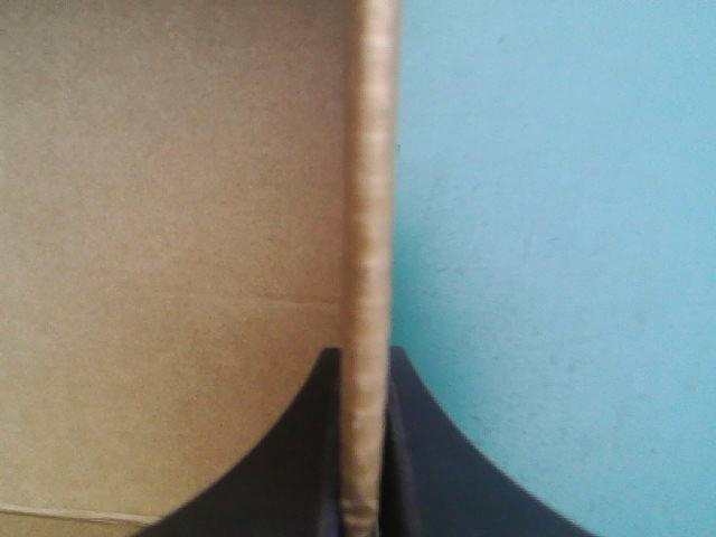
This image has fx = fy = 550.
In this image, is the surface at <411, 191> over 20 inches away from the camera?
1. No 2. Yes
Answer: 1
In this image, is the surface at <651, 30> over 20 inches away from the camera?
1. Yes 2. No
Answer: 2
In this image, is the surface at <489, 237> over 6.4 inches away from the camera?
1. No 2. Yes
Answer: 2
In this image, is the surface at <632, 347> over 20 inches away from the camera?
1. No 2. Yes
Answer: 1
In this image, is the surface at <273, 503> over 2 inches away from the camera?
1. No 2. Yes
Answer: 2
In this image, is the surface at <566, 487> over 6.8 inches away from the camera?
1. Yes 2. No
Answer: 1
